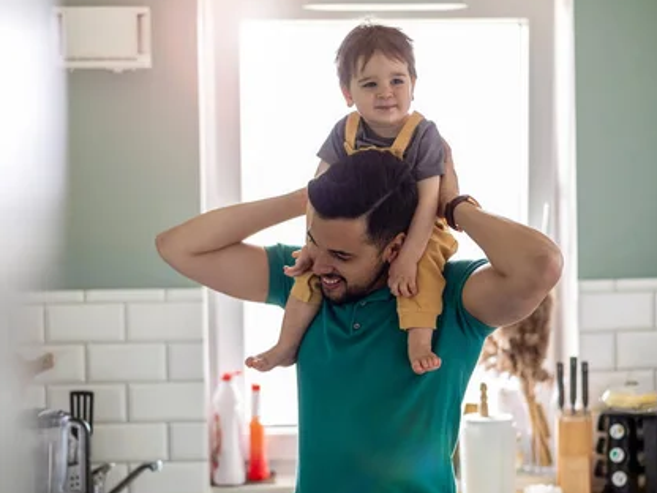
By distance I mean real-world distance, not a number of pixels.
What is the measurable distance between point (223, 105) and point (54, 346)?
0.76 meters

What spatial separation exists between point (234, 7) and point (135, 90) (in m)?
0.36

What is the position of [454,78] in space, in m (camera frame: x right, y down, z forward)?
(0.33, -0.44, 2.86)

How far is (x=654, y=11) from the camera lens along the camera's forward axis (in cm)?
276

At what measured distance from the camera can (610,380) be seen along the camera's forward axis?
108 inches

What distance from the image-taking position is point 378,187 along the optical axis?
1.50 m

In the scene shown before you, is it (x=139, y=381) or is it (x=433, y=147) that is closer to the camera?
(x=433, y=147)

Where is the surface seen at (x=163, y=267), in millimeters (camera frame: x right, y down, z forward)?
(-405, 52, 2679)

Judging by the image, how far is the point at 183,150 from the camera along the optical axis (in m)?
2.71

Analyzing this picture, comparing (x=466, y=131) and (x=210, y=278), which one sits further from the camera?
(x=466, y=131)

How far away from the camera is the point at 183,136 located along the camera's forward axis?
8.88ft

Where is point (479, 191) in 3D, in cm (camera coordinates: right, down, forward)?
(40, -14, 287)

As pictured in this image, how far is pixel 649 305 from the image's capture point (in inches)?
108

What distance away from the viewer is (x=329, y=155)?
163 cm

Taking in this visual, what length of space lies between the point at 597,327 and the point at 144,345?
3.72 feet

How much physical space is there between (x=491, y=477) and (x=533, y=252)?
1.06 metres

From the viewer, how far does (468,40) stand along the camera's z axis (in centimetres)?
288

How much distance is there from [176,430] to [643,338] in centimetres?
119

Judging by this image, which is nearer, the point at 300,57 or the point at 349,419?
the point at 349,419

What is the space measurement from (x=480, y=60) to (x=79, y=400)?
1.35 metres

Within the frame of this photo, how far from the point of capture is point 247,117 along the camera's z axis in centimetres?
286
